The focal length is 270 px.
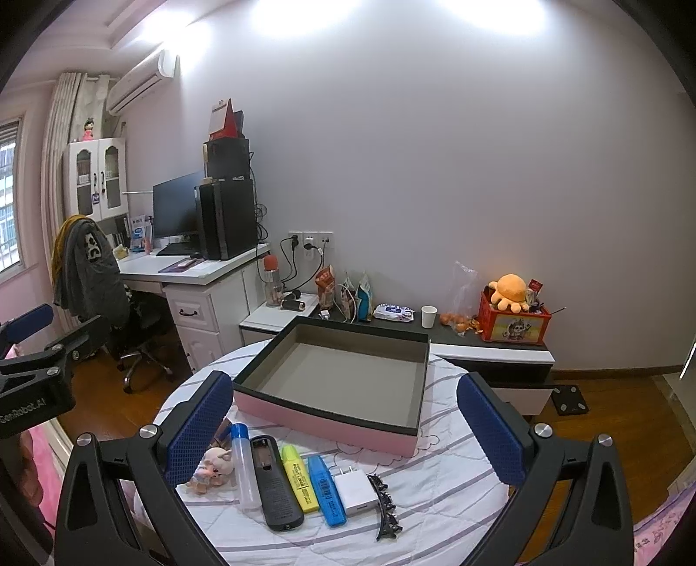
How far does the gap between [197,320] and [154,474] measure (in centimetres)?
117.2

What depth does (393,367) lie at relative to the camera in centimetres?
48.4

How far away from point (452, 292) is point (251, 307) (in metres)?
0.993

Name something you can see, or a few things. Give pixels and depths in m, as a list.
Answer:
- blue cap [239, 431]: 0.314 m
- blue highlighter [326, 490]: 0.255 m
- white charger [357, 492]: 0.249 m
- pig figurine [213, 469]: 0.252 m
- black remote [273, 483]: 0.262 m
- yellow highlighter [299, 476]: 0.273 m

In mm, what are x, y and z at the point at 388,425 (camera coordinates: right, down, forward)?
(55, 154, 299)

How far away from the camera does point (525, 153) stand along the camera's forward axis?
89.5 cm

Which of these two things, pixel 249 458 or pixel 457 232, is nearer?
pixel 249 458

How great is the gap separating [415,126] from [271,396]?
1.199 metres

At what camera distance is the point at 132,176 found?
4.983ft

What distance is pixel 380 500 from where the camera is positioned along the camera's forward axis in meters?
0.240

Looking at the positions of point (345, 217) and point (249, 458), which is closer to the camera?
point (249, 458)

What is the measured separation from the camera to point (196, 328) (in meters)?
1.079

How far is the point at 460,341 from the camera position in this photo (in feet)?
3.567

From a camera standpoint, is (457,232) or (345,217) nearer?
(457,232)

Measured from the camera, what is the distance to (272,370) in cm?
47.2

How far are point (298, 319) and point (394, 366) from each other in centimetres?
22.1

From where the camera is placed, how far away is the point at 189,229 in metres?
1.331

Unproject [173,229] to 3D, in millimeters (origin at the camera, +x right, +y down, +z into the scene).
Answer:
(-1036, -419, 1365)
